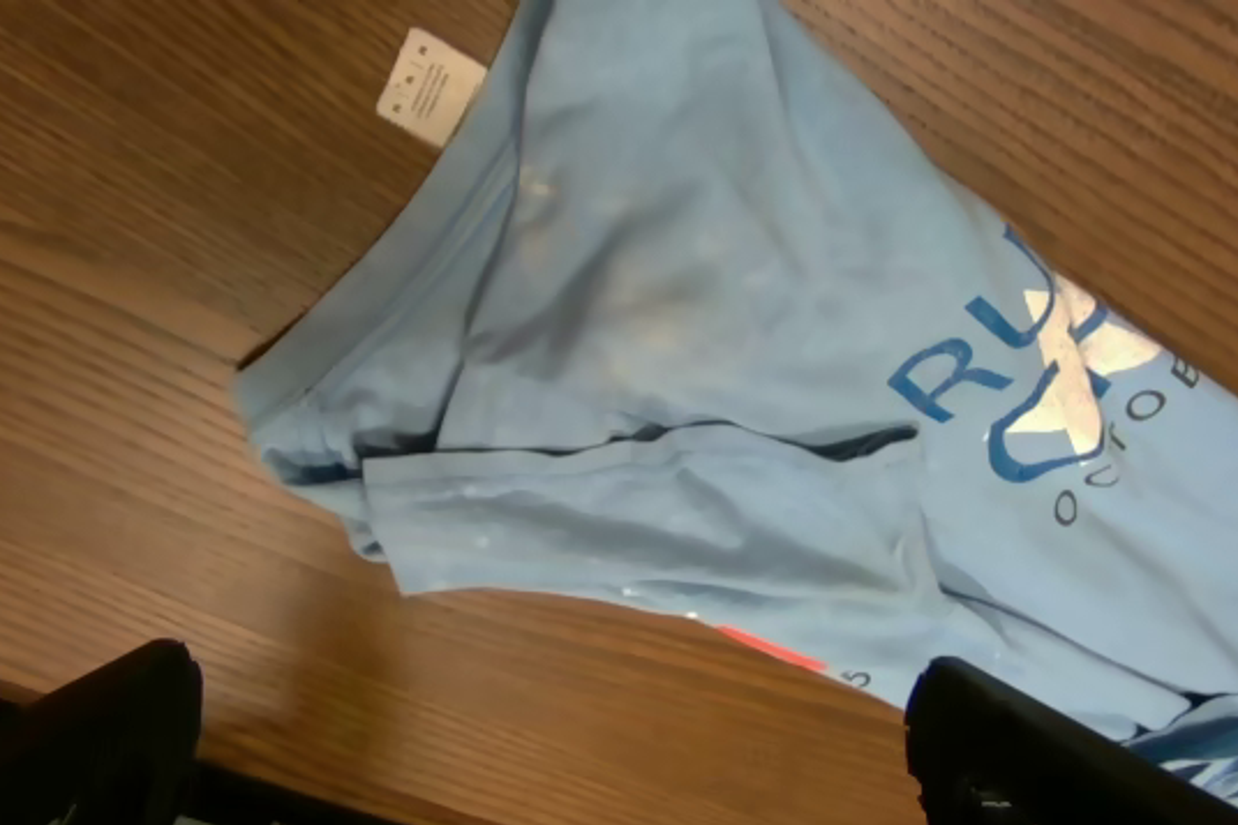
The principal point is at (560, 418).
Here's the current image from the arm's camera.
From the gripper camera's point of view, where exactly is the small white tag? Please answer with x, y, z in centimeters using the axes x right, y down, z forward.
(-3.6, -9.9, 21.8)

